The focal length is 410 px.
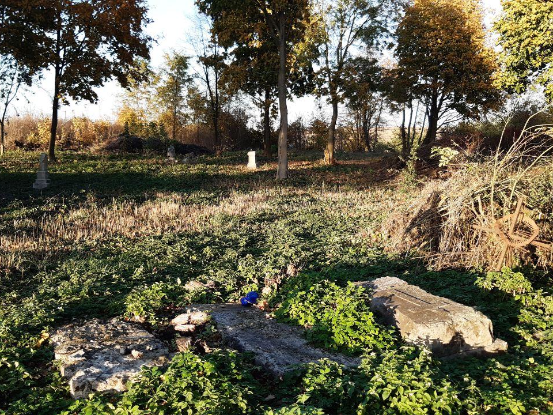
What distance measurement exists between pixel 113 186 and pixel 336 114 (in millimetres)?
13730

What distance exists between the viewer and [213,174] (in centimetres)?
1823

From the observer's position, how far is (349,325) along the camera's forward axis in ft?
13.8

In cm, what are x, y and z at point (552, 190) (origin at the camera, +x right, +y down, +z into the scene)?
(401, -25, 622)

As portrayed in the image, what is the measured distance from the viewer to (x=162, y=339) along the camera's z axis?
446 centimetres

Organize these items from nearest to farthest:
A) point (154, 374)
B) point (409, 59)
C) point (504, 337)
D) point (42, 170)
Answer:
point (154, 374)
point (504, 337)
point (42, 170)
point (409, 59)

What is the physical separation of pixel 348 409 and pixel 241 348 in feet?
4.74

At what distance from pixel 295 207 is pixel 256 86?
14.9 m

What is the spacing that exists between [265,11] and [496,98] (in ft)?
52.5

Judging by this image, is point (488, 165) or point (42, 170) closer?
point (488, 165)

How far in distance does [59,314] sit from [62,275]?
139cm

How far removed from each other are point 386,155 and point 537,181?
1850 cm

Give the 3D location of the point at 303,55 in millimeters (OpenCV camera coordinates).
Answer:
(1337, -7665, 21013)

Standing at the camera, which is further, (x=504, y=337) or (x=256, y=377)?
(x=504, y=337)

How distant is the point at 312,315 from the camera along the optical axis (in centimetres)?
464

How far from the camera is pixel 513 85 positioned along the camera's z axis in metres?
21.6

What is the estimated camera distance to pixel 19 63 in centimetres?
1902

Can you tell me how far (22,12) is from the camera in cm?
1603

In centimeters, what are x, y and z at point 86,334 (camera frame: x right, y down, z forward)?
(-200, 134, 428)

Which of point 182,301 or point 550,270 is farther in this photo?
point 550,270

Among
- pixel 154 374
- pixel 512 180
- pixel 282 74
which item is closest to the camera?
pixel 154 374

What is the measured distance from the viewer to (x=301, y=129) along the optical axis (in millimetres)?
36123

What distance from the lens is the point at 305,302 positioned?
4.86 meters
